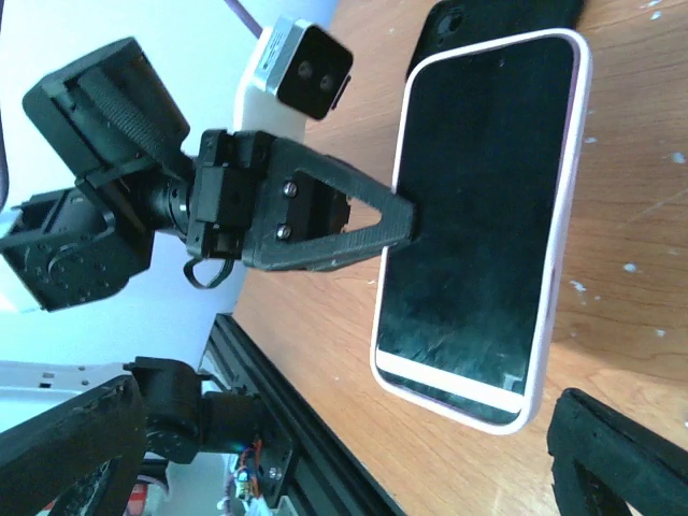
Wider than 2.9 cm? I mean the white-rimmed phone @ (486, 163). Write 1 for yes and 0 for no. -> 1
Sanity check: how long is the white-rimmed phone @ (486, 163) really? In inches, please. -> The longest side of the white-rimmed phone @ (486, 163) is approximately 5.9 in.
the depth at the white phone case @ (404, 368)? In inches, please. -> The white phone case @ (404, 368) lies at roughly 7.2 in from the camera.
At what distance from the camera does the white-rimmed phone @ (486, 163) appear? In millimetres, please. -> The white-rimmed phone @ (486, 163) has a depth from the camera of 163 mm.
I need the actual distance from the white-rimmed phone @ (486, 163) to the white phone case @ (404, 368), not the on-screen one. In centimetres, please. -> The distance of the white-rimmed phone @ (486, 163) from the white phone case @ (404, 368) is about 9.2 cm.
